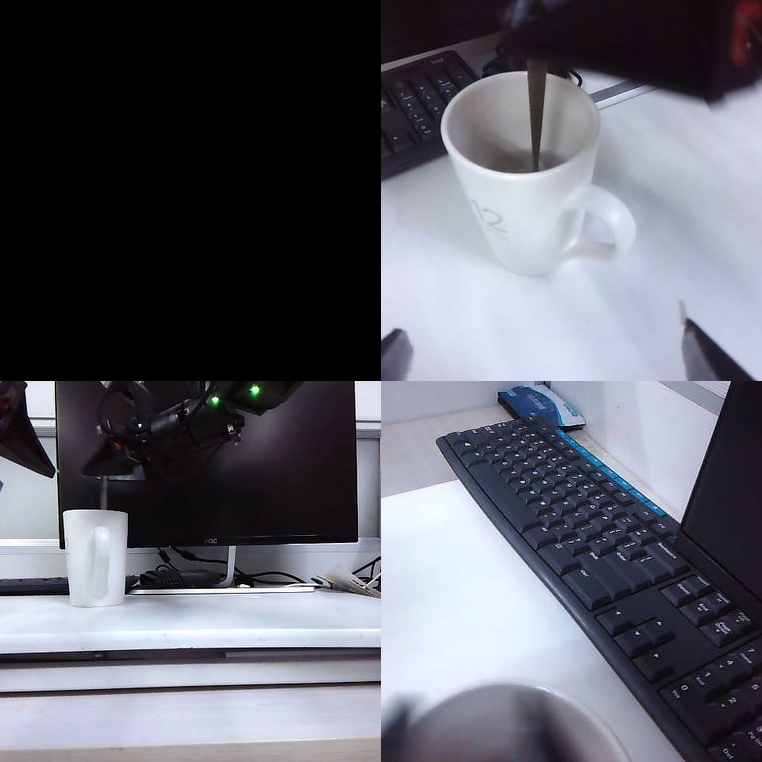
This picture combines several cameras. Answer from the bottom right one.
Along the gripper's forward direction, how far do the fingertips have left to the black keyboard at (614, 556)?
~9.1 inches
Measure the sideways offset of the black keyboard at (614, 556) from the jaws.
right: 3.4 inches
